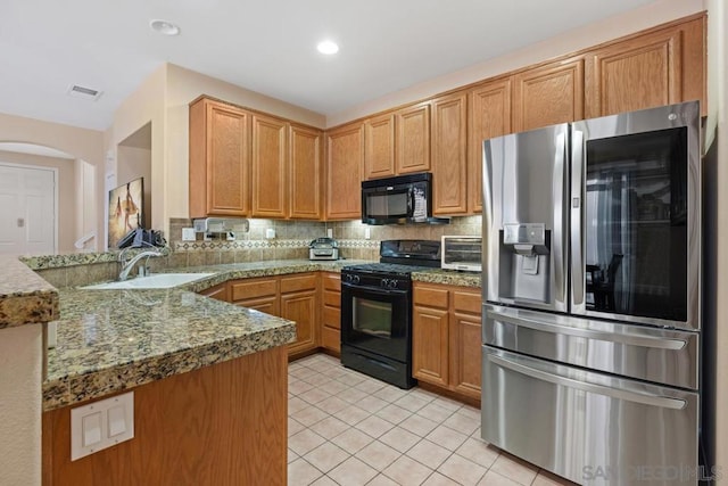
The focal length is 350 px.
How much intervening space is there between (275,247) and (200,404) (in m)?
3.08

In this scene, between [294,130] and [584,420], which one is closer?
[584,420]

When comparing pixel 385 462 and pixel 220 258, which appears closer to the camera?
pixel 385 462

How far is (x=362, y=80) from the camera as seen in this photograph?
3262 mm

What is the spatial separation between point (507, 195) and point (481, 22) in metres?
1.31

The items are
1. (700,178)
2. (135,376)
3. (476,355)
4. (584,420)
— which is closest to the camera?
(135,376)

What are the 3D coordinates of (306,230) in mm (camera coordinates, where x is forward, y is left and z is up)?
(4152, 690, 150)

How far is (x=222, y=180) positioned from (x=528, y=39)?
8.77 feet

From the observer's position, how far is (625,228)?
1565 mm

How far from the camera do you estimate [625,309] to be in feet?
5.13

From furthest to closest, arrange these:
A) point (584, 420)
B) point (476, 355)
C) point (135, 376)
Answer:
point (476, 355)
point (584, 420)
point (135, 376)

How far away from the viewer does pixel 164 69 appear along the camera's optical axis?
296 centimetres

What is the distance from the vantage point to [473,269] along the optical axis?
8.95 feet

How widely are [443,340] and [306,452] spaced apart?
1191mm

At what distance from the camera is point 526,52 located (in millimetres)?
2678

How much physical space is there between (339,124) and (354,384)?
2784mm

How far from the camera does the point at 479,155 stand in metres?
2.72

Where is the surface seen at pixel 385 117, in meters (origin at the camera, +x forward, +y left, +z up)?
(3.33, -0.20, 1.21)

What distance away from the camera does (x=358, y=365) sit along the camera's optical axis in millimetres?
3098

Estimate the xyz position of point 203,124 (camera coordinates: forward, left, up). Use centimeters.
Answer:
(293, 136, 100)

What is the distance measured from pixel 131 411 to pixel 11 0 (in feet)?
9.60

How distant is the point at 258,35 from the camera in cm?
252

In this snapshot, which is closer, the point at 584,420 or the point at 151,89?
the point at 584,420
